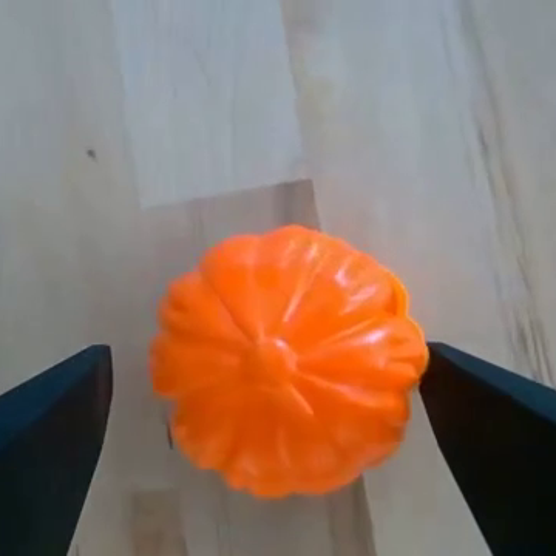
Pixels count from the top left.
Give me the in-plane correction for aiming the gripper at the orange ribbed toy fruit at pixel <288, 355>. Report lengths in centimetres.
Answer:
0.1 centimetres right; 1.3 centimetres up
